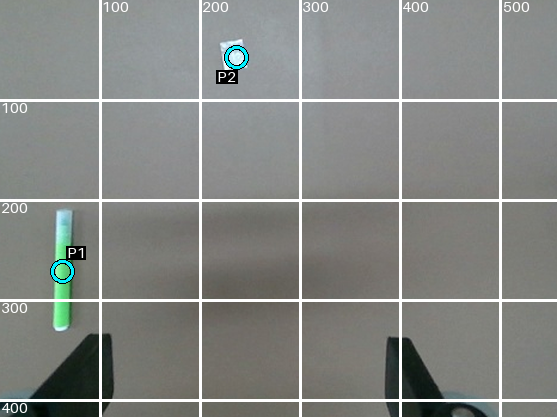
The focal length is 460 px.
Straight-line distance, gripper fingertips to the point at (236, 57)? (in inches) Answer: 14.3
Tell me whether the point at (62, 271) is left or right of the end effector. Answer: left
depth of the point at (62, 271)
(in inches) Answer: 19.5
